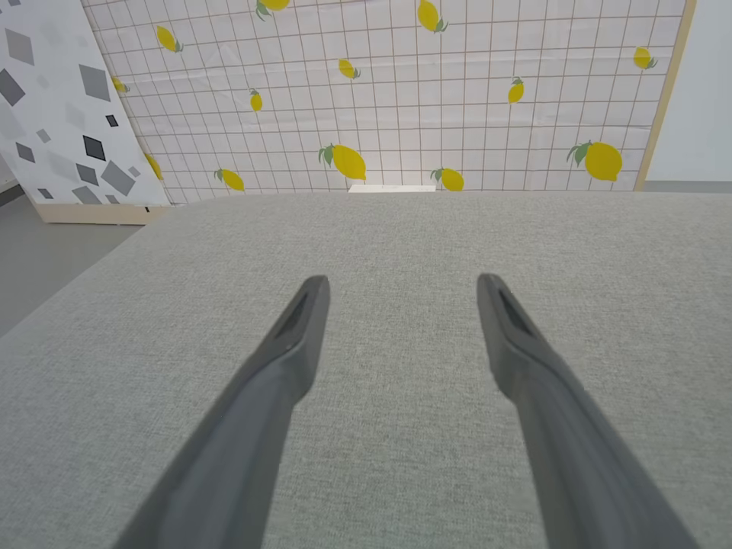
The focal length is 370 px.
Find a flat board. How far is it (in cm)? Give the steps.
Location: (390, 92)
Endpoints: (122, 102), (665, 102)
Size in pixels = 665 - 122 = 543 px
Actual size ≈ 126.7 cm
Depth = focal length · actual size / size in pixels = 370 · 126.7 / 543 = 86.3 cm
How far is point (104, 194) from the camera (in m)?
1.151
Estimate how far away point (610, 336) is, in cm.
21.6
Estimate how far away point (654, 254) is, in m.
0.276
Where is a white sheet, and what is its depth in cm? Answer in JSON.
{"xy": [45, 107], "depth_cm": 99.5}
